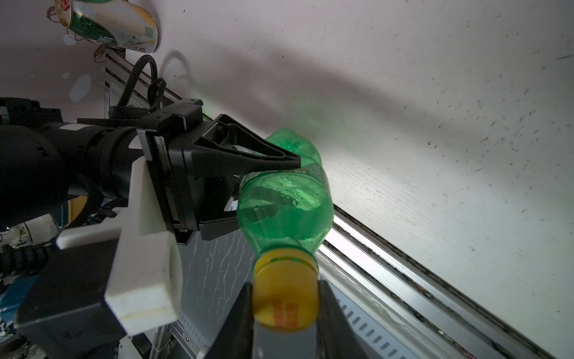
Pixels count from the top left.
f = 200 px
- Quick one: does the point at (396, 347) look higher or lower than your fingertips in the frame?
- The point at (396, 347) is lower in the frame.
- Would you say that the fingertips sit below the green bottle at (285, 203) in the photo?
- Yes.
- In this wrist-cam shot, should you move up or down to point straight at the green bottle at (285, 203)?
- Up, in the image.
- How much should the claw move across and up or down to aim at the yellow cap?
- Shift it 0.0 centimeters to the left and 1.4 centimeters up.
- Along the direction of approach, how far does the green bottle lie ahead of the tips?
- 3.9 centimeters from the fingertips.
